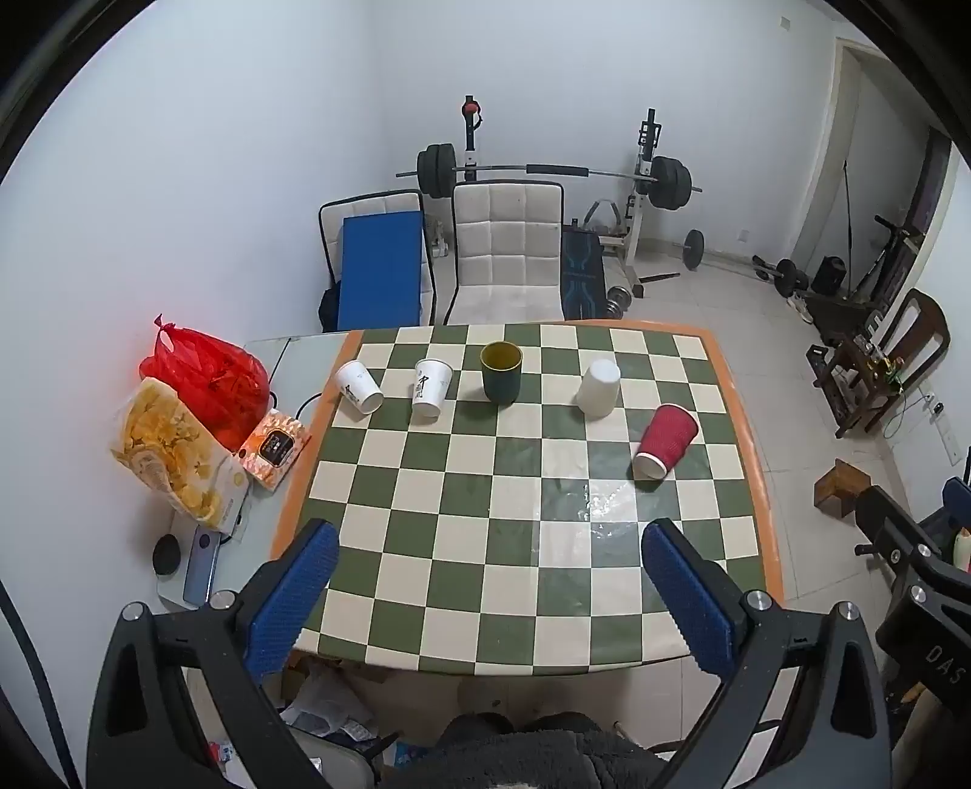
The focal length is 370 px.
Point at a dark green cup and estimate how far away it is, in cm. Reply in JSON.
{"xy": [501, 372], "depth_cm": 60.0}
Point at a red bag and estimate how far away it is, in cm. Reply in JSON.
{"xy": [207, 380], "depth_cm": 55.0}
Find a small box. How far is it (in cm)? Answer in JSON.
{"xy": [277, 448], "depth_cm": 58.5}
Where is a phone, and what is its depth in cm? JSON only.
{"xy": [204, 565], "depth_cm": 49.6}
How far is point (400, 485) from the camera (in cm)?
59.7
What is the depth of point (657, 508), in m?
0.552
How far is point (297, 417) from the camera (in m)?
0.691
